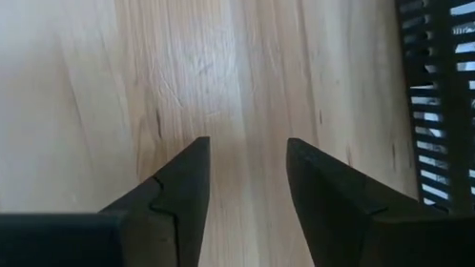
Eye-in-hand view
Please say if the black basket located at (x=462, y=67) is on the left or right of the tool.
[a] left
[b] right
[b]
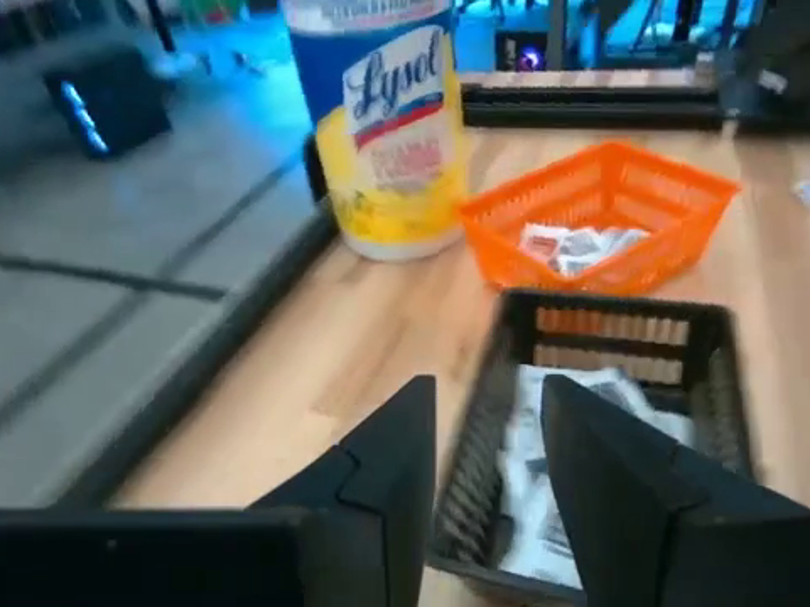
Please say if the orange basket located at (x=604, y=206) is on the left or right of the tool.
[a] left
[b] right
[b]
